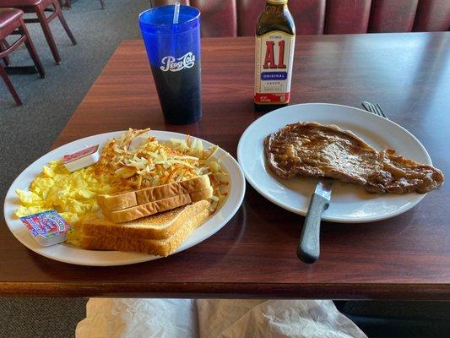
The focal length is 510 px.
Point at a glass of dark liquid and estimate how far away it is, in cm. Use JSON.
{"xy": [175, 60], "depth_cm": 72.5}
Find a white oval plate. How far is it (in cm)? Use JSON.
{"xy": [117, 255], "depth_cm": 56.6}
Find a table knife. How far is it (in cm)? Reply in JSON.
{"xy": [314, 222], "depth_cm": 58.0}
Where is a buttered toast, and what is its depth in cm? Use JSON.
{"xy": [145, 231], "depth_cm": 56.6}
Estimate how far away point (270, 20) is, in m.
0.723
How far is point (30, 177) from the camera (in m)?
0.663
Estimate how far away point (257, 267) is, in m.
0.573
